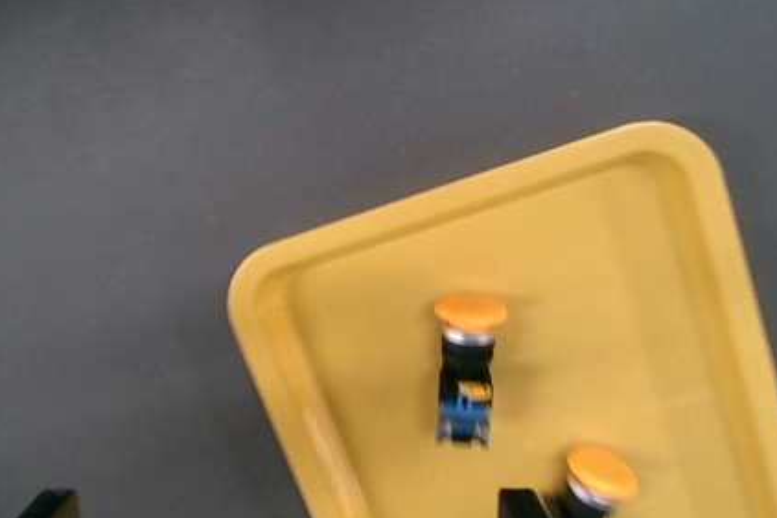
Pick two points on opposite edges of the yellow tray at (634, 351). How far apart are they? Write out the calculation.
Physical size ≈ 26.5 cm
Opposite edges: (303, 496), (773, 368)
Size in the image = √((773 − 303)² + (496 − 368)²) = 487 px
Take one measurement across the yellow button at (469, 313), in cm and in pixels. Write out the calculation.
Physical size ≈ 3.9 cm
Opposite edges: (435, 313), (507, 313)
Size in the image = 507 − 435 = 72 px
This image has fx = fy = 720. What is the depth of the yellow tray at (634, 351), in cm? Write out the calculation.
Depth = focal length × physical size ÷ size in the image = 720 × 26.5 ÷ 487 = 39.2 cm
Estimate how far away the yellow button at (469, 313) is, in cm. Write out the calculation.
Depth = focal length × physical size ÷ size in the image = 720 × 3.9 ÷ 72 = 39.0 cm
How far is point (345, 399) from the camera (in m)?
0.44
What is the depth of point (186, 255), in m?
0.44
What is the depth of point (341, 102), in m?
0.40
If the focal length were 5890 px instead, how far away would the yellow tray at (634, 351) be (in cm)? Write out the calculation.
Depth = focal length × physical size ÷ size in the image = 5890 × 26.5 ÷ 487 = 320.5 cm
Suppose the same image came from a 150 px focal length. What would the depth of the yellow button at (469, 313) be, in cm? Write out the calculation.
Depth = focal length × physical size ÷ size in the image = 150 × 3.9 ÷ 72 = 8.1 cm
